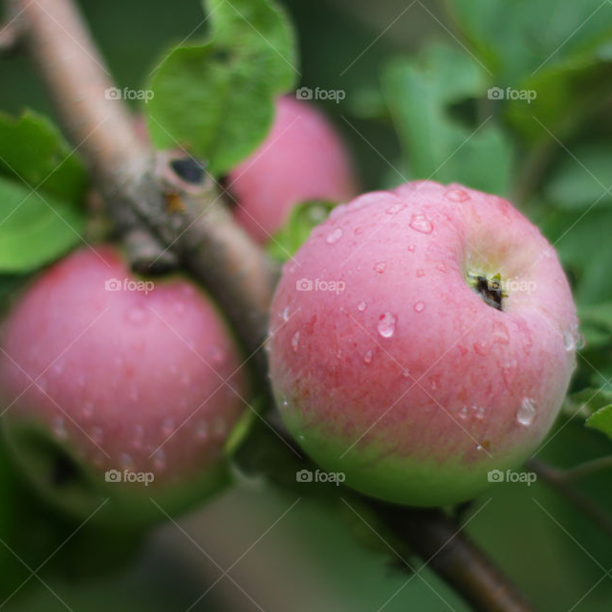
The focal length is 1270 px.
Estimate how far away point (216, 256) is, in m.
0.266
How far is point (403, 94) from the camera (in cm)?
31.2
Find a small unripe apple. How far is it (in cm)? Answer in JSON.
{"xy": [421, 342], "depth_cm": 21.9}
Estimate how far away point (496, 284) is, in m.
0.234
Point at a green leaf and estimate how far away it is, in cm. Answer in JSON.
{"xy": [20, 534], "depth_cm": 30.5}
